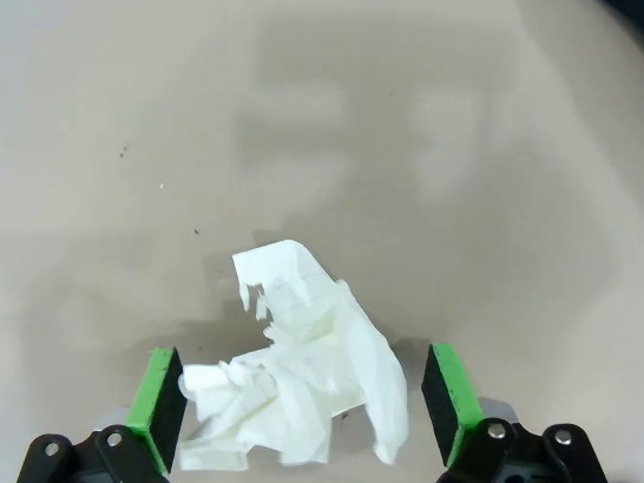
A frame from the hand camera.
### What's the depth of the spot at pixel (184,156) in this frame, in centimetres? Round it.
13 centimetres.

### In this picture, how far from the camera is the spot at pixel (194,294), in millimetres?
143 millimetres.

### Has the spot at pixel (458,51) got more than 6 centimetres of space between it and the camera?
Yes.

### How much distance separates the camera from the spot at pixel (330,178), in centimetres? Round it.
13 centimetres.

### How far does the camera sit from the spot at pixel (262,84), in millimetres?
122 millimetres.

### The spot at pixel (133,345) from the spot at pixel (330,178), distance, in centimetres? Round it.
10 centimetres.

